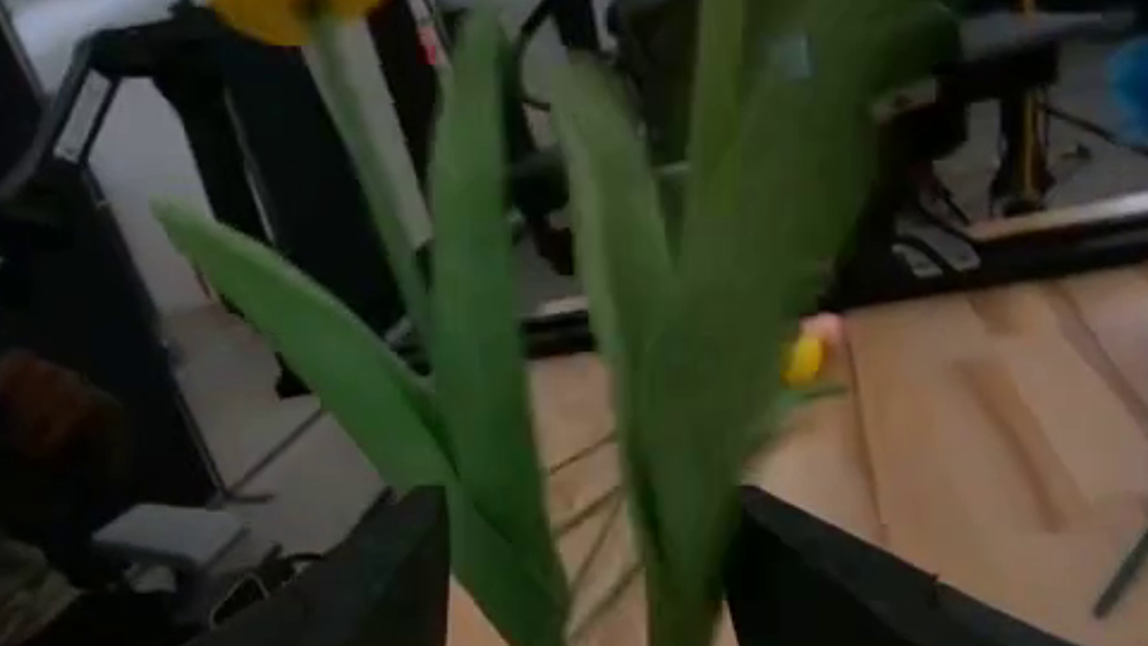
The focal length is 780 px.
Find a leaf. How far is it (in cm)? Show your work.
Position in the image: (359, 379)
Edges: (285, 357), (342, 306)
Apparent size = sqrt((342 - 285)^2 + (357 - 306)^2) = 76 px
Real size ≈ 1.3 cm
Distance from the camera = focal length * real size / apparent size = 780 * 1.3 / 76 = 13.3 cm
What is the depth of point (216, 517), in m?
1.045
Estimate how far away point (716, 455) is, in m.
0.097
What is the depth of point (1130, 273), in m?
0.578
